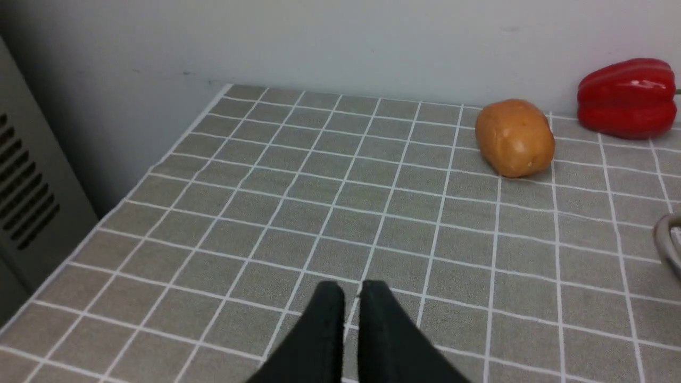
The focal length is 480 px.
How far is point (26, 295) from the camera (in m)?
0.566
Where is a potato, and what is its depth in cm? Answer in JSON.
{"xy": [513, 136], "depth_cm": 40.3}
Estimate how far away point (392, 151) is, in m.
0.471
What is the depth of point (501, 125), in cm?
41.3
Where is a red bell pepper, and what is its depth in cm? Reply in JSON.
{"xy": [627, 98], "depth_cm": 44.3}
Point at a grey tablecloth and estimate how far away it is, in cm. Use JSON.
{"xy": [298, 212], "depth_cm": 40.9}
